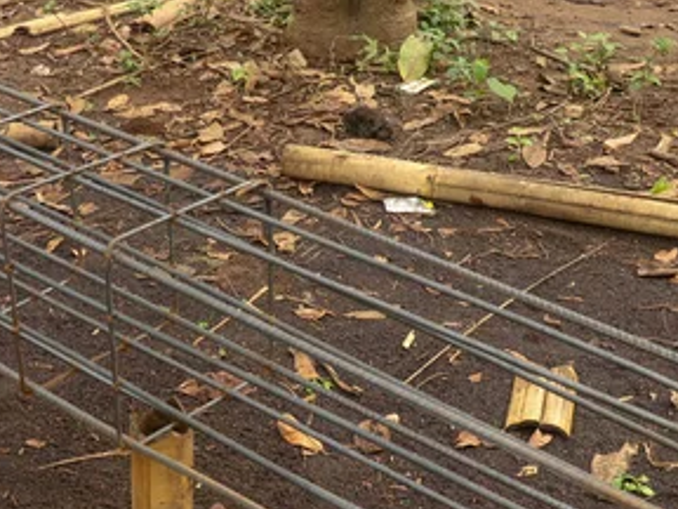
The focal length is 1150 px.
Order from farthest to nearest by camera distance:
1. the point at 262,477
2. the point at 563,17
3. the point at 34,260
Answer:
1. the point at 563,17
2. the point at 34,260
3. the point at 262,477

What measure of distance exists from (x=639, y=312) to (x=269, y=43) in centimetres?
254

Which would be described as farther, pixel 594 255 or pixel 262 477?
pixel 594 255

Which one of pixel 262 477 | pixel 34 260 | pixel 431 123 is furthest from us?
pixel 431 123

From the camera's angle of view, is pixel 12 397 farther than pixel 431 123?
No

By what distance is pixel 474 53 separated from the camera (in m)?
5.30

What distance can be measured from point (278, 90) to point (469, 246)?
148cm

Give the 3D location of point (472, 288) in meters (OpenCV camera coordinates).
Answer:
(0.43, 0.11, 3.74)

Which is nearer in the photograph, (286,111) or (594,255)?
(594,255)

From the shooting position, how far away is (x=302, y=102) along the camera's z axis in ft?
16.3

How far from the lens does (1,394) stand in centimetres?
317

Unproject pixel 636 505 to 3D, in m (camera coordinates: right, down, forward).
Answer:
(0.36, 0.31, 1.42)

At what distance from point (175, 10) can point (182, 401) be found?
3231 millimetres

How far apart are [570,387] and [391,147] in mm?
2999

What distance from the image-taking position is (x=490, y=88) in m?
4.81

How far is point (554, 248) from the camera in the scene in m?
3.94

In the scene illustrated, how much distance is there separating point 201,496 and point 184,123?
2.34 metres

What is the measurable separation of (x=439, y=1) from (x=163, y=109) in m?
1.53

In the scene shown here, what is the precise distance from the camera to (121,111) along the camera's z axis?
4960mm

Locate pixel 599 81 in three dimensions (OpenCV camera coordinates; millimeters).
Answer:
(1096, -728, 5029)

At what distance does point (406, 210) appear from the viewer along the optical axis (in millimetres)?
4151

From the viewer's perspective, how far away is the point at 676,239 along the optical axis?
3955 millimetres

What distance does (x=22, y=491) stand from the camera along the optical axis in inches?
110
